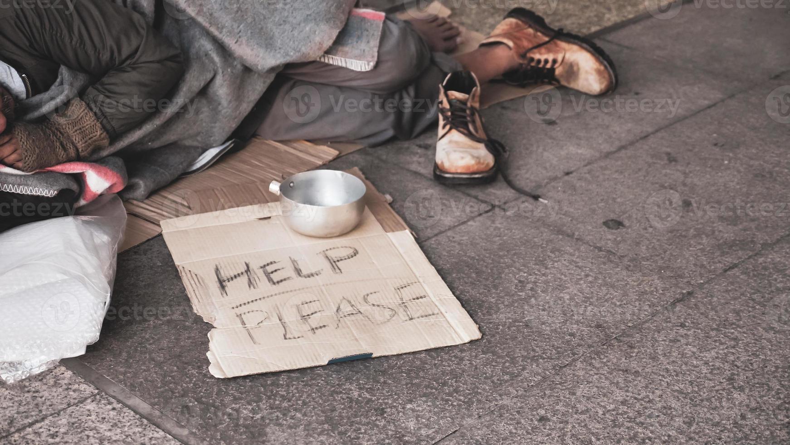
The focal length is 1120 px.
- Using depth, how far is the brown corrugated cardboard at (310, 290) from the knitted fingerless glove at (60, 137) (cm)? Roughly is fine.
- 41 cm
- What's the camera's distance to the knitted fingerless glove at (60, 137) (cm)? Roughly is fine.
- 155 cm
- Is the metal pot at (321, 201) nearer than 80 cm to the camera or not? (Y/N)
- N
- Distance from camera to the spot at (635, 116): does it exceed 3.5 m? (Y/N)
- N
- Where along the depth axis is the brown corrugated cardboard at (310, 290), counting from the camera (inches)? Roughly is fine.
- 59 in
